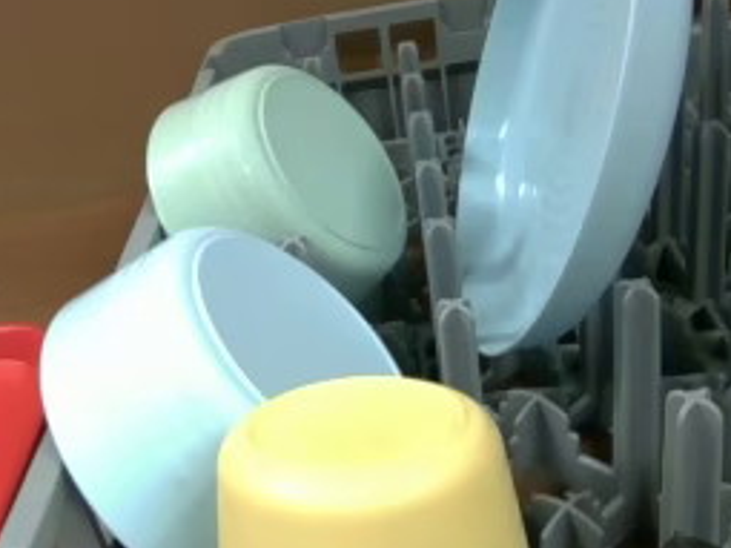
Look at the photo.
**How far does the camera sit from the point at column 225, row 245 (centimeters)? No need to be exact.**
27 cm

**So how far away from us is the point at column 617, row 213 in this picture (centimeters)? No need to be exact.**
27 cm

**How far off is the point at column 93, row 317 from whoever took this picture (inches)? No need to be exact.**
10 in

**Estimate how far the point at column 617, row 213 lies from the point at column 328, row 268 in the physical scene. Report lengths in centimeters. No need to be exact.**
12 cm

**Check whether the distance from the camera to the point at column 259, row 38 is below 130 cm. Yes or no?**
yes

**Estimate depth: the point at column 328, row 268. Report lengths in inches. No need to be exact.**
14 in

